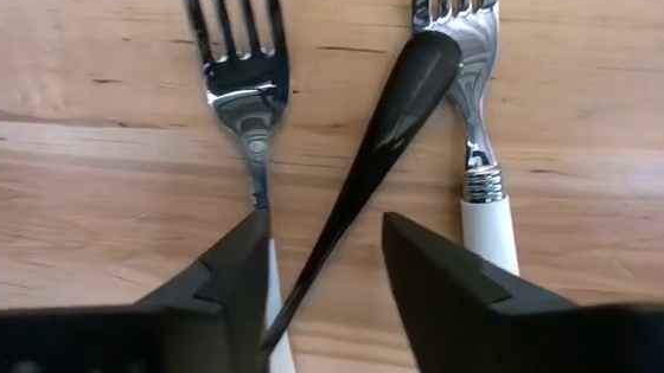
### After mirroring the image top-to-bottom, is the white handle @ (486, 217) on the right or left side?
Right.

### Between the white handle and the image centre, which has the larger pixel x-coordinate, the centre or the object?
The object.

